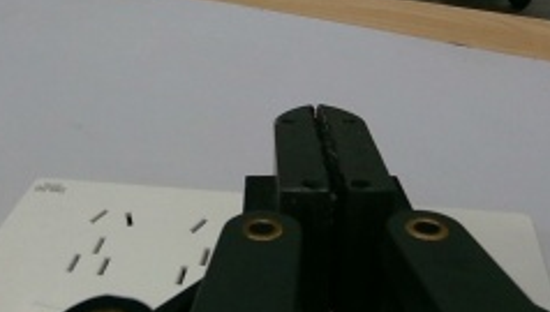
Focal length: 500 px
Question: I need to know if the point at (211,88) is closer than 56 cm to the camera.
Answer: yep

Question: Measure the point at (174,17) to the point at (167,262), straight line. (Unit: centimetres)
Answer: 26.1

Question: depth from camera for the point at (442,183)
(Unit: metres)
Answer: 0.240

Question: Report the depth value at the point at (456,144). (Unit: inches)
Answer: 10.3

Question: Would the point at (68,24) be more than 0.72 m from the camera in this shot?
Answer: nope

